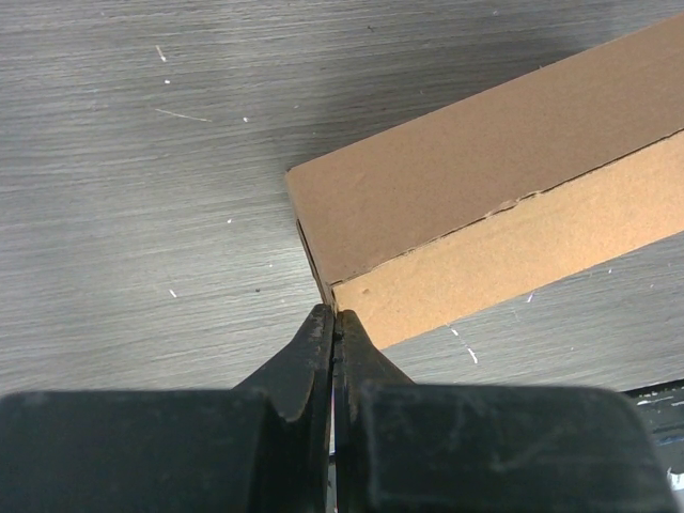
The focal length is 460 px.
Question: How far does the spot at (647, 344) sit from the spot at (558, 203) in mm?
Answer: 367

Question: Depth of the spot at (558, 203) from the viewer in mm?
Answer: 163

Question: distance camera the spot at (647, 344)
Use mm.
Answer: 440

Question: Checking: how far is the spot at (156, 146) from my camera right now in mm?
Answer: 317

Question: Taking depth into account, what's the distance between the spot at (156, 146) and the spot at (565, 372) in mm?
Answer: 401

